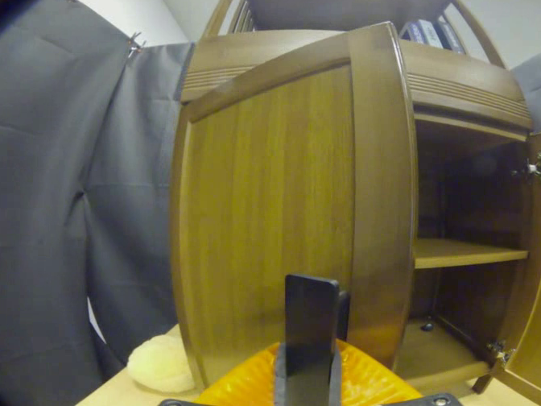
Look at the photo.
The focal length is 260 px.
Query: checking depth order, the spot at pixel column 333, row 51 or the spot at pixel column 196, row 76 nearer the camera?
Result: the spot at pixel column 333, row 51
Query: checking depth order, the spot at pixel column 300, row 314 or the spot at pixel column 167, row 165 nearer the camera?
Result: the spot at pixel column 300, row 314
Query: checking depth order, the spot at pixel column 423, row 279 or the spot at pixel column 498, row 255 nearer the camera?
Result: the spot at pixel column 498, row 255
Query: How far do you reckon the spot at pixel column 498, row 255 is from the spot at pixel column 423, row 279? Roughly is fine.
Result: 36 centimeters
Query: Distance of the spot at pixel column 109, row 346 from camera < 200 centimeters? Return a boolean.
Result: true
